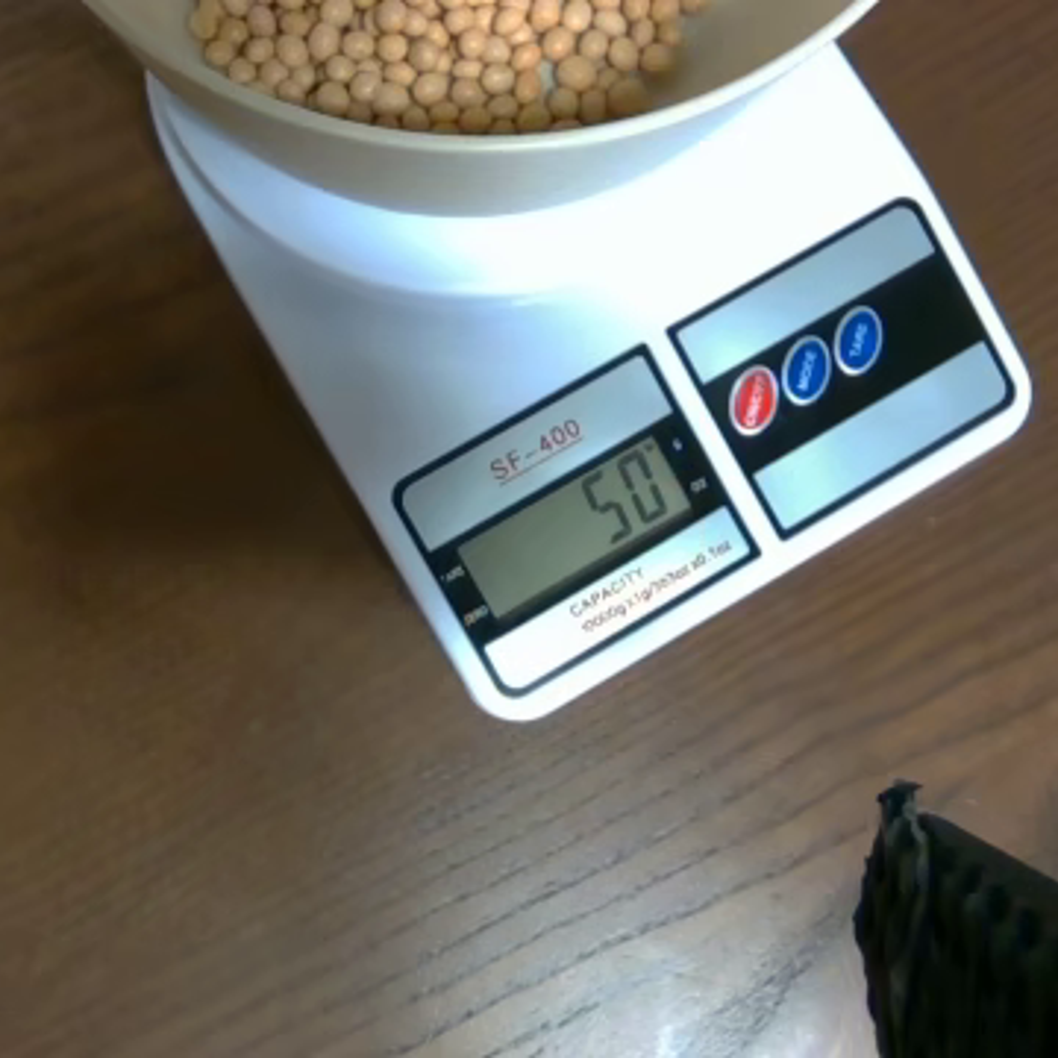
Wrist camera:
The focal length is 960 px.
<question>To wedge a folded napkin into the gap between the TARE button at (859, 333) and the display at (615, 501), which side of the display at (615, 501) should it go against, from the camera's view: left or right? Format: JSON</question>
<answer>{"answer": "right"}</answer>
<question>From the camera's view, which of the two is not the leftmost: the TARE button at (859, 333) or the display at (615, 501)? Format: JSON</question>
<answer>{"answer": "the TARE button"}</answer>
